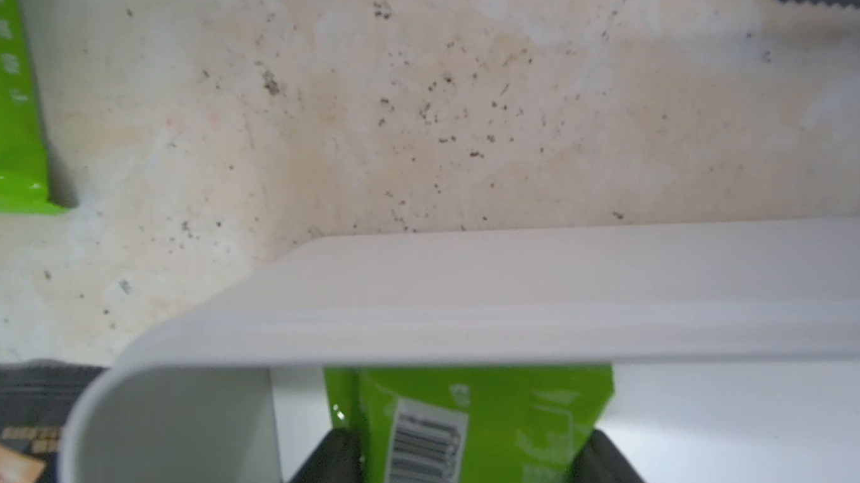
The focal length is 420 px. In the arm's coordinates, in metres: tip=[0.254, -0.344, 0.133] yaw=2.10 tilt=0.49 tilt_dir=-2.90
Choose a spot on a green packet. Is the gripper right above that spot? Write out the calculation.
Green packet: at (473, 437)
Where the gripper would land: (445, 428)
Gap right in the picture ≈ 0.002 m
Gap up in the picture ≈ 0.008 m (as if seen from straight overhead; perspective puts the point's pixel below the landing spot)
Picture right, in the arm's axes = (cos(yaw), sin(yaw)) = (cos(2.10), sin(2.10)) = (-0.505, 0.863)
Picture up, in the arm's axes = (-sin(yaw), cos(yaw)) = (-0.863, -0.505)
Move = gap right × picture right + gap up × picture up = 0.002 × (-0.505, 0.863) + 0.008 × (-0.863, -0.505) = (-0.008, -0.002) m
New position = tip + move = (0.254, -0.344) + (-0.008, -0.002) = (0.246, -0.346) m
Length of the move = √((-0.008)² + (-0.002)²) = 0.008 m
Lined up (within 0.02 m)? 0.008 < 0.02, so yes
